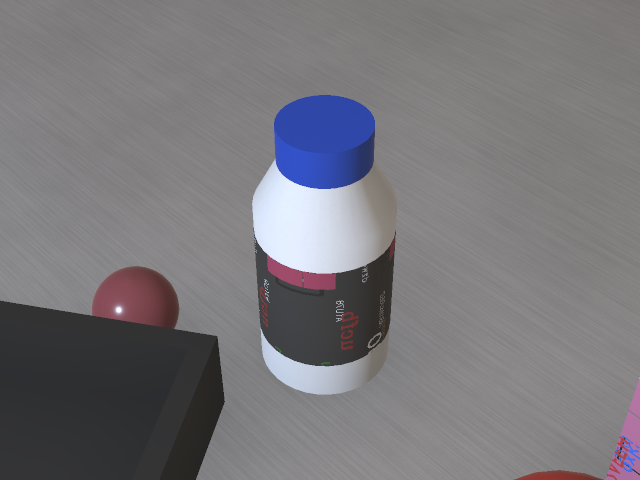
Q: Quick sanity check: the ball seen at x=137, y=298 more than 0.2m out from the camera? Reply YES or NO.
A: YES
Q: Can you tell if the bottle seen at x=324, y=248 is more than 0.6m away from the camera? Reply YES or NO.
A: NO
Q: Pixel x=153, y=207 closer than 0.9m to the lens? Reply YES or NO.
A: YES
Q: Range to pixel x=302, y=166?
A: ~0.276m
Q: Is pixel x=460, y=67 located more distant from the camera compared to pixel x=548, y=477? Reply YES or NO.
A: YES
